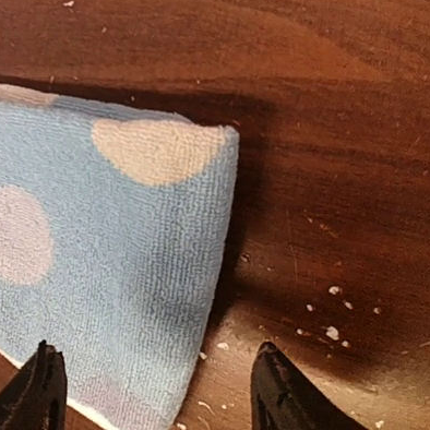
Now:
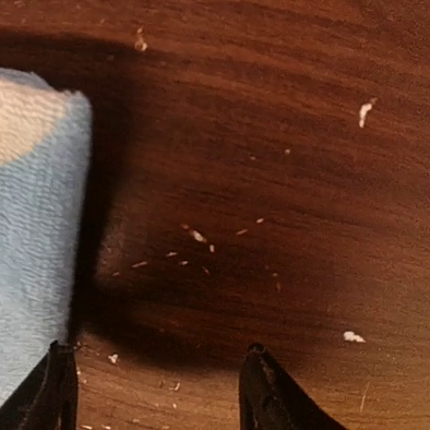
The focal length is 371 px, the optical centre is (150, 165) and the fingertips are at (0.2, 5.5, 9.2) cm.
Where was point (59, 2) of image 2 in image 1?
[379, 118]
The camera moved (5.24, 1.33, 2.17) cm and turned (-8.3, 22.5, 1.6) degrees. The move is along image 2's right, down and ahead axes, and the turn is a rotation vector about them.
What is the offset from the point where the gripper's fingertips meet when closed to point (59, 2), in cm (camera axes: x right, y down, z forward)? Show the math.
In image 1: (379, 118)
Lens distortion: too large to triangulate
Estimated depth ≈ 9.2 cm
Right of the camera ≈ -2.5 cm
Down from the camera ≈ -4.4 cm
From the fingertips = (right, down, depth) - fingertips = (-2.5, -4.4, 9.2) - (0.2, 5.5, 9.2) = (-2.7, -9.9, 0.0) cm
Between the fingers? no
